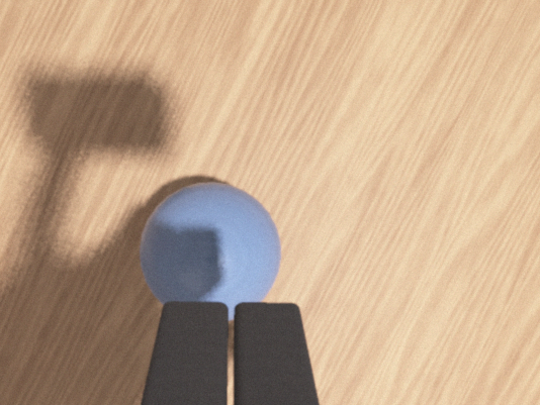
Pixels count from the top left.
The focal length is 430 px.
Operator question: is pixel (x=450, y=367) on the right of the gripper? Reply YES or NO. YES
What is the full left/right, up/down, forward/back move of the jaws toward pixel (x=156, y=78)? left by 32mm / up by 22mm / forward by 132mm
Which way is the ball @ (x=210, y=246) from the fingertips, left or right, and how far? left by 7mm
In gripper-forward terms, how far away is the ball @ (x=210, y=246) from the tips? 57mm
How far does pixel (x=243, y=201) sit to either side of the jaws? right by 4mm
